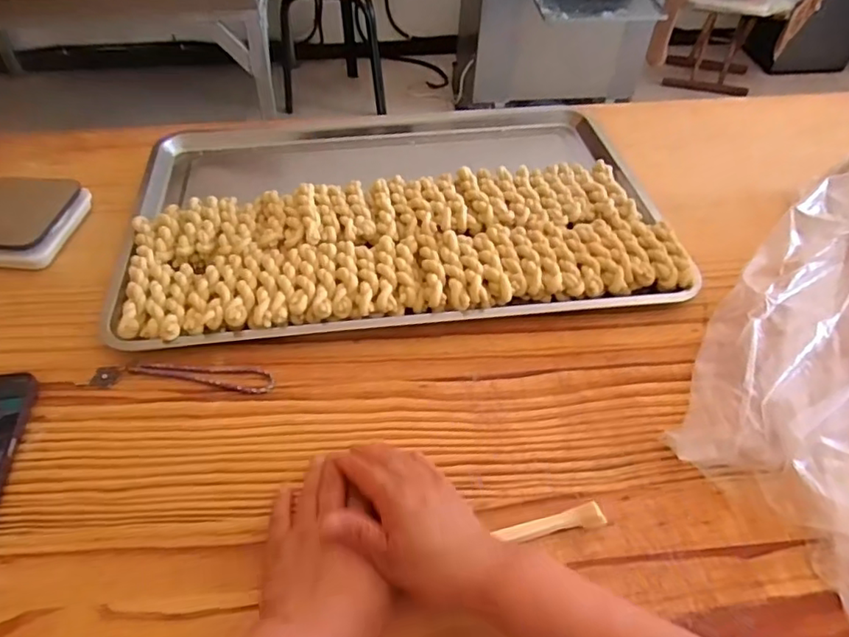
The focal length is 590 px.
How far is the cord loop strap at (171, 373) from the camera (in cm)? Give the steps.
Edges: (93, 375), (274, 382)
Physical span ≈ 15.8 cm
Span in pixels = √((274 - 93)² + (382 - 375)²) = 181 px
Distance from the camera = focal length · physical span / span in pixels = 590 · 15.8 / 181 = 51.5 cm
